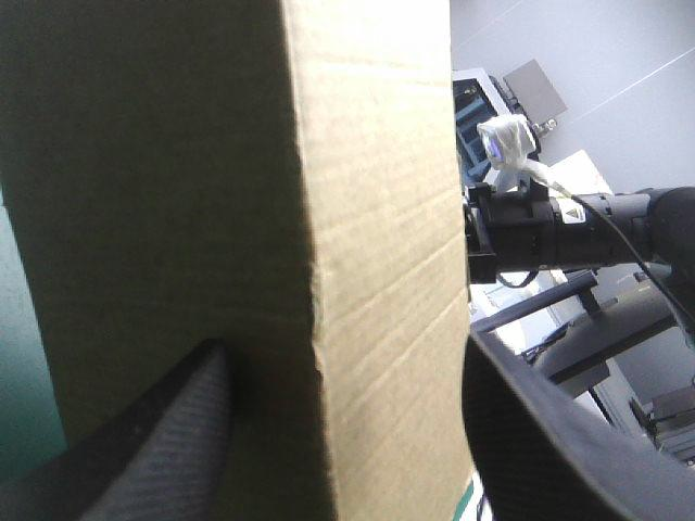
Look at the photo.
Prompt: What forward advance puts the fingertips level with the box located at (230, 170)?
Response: 0.6 centimeters.

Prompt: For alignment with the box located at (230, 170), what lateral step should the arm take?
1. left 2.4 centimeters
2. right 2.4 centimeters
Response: 1. left 2.4 centimeters

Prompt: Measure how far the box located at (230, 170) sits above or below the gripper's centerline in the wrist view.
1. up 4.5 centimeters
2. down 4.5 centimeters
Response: 1. up 4.5 centimeters

